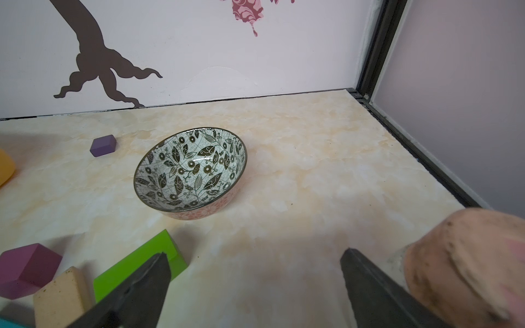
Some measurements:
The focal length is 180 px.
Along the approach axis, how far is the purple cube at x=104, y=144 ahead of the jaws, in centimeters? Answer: Approximately 22.0 centimetres
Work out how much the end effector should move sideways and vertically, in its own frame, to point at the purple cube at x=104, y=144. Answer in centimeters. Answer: 25.5 centimetres left / 3.1 centimetres down
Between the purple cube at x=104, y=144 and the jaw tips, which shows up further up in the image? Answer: The purple cube at x=104, y=144
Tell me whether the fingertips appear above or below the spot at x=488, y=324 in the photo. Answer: Above
